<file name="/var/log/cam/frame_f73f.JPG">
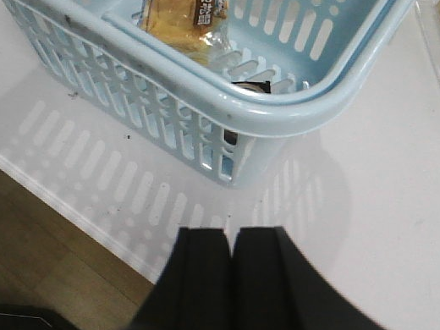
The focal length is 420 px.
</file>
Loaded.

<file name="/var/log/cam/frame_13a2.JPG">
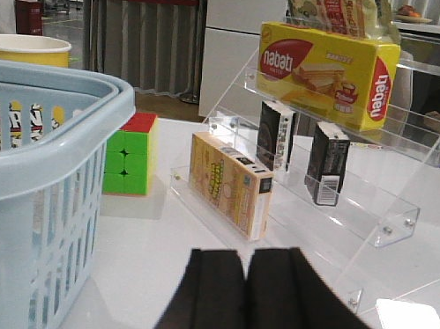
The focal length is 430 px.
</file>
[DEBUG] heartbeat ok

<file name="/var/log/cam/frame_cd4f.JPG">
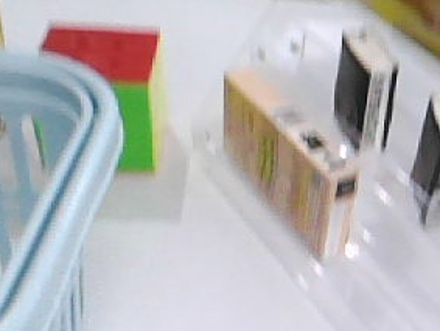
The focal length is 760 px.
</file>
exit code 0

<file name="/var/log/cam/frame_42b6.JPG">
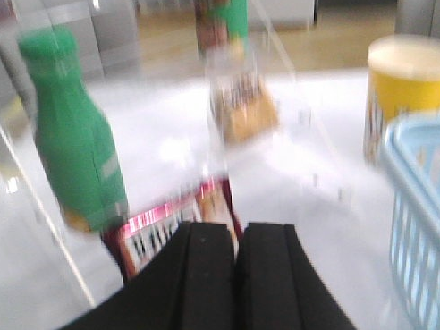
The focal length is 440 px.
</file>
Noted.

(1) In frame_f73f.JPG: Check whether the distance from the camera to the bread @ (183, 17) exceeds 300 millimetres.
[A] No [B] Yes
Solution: B
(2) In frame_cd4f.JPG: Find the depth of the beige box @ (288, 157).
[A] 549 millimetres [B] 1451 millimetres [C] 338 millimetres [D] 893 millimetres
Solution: A
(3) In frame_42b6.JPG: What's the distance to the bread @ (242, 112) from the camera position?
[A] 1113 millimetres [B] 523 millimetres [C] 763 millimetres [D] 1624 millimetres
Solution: B
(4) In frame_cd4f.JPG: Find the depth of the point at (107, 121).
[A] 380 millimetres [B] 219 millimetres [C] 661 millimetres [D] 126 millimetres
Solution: A
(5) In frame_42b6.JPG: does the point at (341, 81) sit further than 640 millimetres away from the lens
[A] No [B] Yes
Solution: B
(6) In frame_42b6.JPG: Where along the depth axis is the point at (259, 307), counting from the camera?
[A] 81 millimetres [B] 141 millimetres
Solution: A
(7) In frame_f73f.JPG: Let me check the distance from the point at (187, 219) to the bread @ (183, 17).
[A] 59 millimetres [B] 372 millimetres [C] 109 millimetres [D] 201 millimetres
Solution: D
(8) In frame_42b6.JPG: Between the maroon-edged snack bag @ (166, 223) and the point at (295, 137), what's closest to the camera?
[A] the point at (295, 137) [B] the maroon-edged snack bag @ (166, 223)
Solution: B
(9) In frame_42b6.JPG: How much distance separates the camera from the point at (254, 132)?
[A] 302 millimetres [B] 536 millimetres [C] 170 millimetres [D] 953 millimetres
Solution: B
